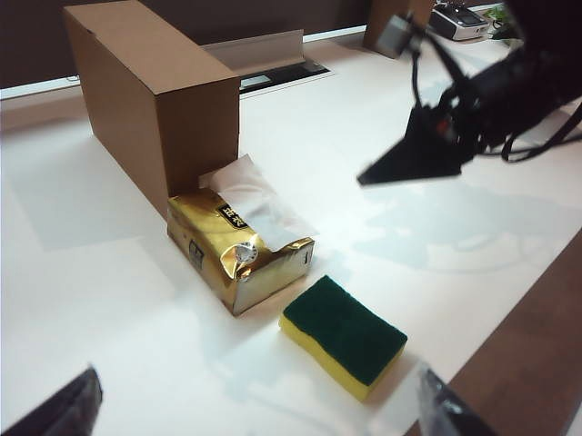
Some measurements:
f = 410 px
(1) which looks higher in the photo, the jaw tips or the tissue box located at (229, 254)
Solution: the tissue box located at (229, 254)
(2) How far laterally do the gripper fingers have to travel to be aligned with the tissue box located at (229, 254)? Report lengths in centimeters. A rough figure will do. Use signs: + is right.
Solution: -6
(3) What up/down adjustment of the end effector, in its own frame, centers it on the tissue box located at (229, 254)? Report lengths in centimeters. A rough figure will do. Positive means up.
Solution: -14
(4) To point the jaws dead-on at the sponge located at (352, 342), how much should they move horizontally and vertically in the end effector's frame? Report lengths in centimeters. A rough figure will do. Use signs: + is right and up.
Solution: [+6, -20]
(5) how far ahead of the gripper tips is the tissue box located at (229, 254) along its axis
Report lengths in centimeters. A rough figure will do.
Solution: 26
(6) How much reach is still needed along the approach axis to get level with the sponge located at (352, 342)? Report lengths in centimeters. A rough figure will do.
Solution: 21
